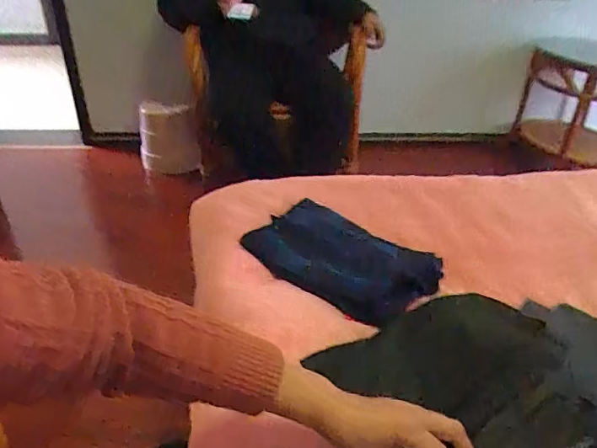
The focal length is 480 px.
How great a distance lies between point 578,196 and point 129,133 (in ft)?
5.619

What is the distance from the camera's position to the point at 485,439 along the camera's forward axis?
497mm

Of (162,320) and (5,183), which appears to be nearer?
(162,320)

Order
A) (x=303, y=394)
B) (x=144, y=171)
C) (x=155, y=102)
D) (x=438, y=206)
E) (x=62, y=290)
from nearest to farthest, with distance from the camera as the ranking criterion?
(x=62, y=290), (x=303, y=394), (x=438, y=206), (x=155, y=102), (x=144, y=171)

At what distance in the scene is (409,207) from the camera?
943 millimetres

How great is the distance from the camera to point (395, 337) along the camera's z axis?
629 millimetres

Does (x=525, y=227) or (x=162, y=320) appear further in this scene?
(x=525, y=227)

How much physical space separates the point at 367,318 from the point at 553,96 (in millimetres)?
1831

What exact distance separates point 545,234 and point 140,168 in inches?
64.84

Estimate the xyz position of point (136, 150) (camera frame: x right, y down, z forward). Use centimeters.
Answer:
(-67.6, -30.7, 201.6)

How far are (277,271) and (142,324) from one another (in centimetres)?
35.6

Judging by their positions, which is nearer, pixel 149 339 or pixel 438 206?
pixel 149 339

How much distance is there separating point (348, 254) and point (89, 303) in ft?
1.559

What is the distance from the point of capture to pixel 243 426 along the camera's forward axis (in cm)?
48.7

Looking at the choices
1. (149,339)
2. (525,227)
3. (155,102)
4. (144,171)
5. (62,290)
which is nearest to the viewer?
(62,290)

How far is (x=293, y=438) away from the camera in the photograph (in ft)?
1.538

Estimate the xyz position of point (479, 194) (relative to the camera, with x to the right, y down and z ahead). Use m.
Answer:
(0.321, -0.053, 0.858)

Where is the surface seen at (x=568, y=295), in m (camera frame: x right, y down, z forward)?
(0.419, 0.110, 0.750)

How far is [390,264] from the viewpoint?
2.440 feet

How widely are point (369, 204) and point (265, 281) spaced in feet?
1.024

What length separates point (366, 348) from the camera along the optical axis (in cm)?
60.5

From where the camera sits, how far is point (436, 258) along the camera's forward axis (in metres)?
0.761

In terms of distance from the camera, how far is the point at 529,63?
7.381 feet
